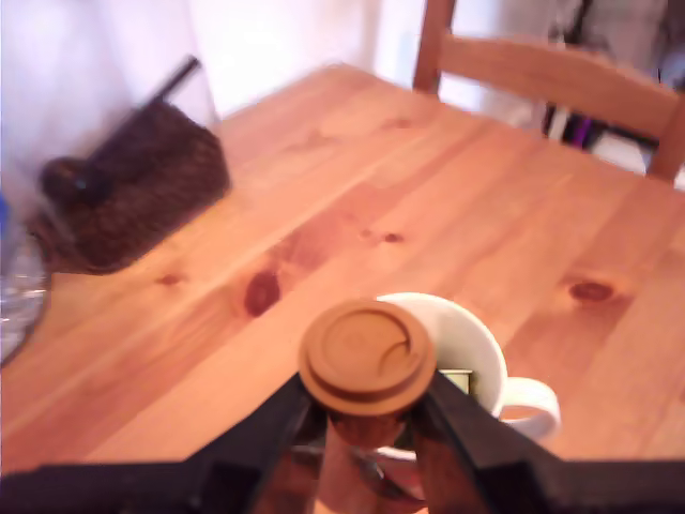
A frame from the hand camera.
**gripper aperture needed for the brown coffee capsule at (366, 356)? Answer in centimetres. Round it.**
I'd say 3 cm.

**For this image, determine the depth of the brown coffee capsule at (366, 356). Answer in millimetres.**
Its depth is about 106 mm.

